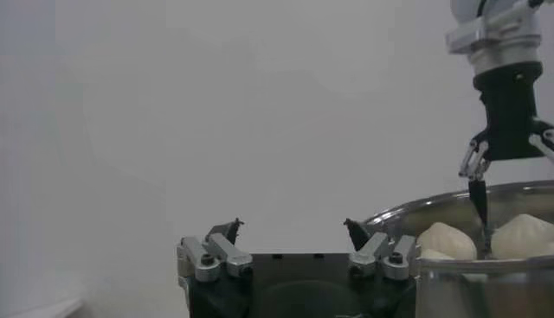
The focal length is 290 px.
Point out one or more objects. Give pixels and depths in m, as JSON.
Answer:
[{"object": "steamer", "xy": [450, 202], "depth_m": 0.433}]

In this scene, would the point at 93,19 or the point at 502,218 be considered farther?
the point at 93,19

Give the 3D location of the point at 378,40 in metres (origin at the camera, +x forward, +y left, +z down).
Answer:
(0.684, -0.242, -0.290)

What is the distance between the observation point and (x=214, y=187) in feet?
2.20

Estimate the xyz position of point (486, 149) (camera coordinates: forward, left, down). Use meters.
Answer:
(0.352, -0.260, -0.014)

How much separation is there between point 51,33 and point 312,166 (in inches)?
26.41

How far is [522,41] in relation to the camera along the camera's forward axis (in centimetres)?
30.7

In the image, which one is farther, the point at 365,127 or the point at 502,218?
the point at 365,127

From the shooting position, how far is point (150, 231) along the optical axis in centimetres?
66.6

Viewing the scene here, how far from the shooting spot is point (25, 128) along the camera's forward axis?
643mm

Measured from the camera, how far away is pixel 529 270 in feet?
0.63

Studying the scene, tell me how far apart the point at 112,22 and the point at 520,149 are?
31.35 inches

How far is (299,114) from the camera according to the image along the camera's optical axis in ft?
2.23

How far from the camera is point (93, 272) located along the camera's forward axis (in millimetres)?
661

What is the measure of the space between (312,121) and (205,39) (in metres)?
0.32

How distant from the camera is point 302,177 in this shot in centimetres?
68.0

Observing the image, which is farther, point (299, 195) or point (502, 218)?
point (299, 195)

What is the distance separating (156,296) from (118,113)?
17.31 inches
